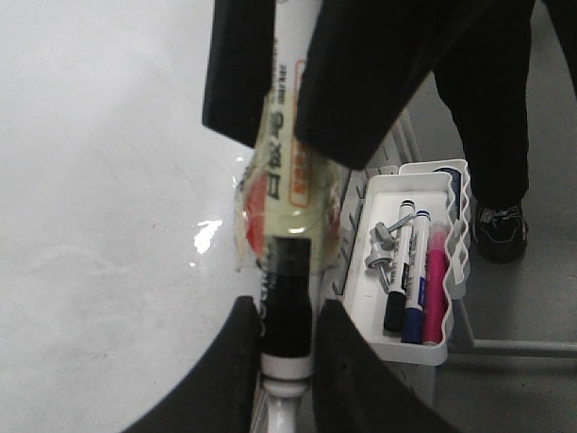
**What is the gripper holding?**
A white and black marker.

**what depth is the marker near [288, 181] at**
11.0 cm

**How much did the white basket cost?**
The photo can't show what the white basket cost.

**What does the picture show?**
A close-up of a white and black marker between dark gripper fingers, with a whiteboard-like surface on the left, a white basket of pens on the right, and someone's dark shoe and trouser leg behind.

